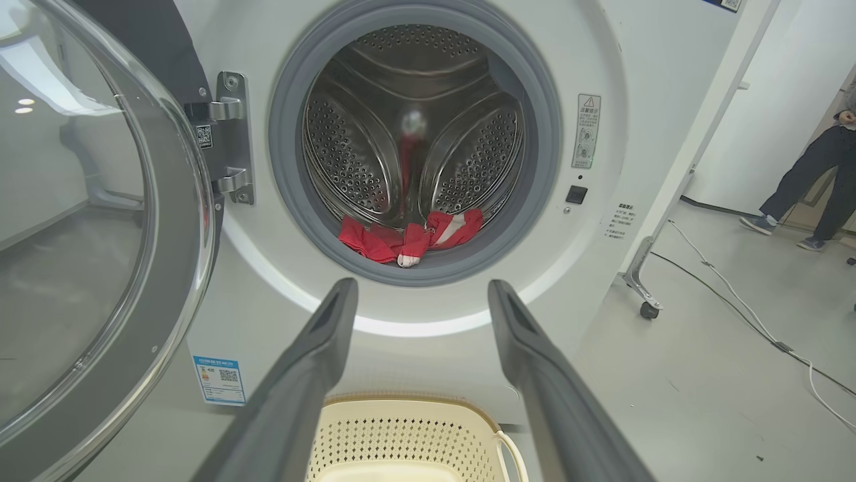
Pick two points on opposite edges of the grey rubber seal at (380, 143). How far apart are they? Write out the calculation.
Physical size ~ 31.1 cm
Edges: (269, 143), (560, 143)
Apparent size = 560 - 269 = 291 px
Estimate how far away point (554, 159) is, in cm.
36.3
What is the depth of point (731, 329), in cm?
107.6
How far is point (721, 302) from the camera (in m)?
1.226
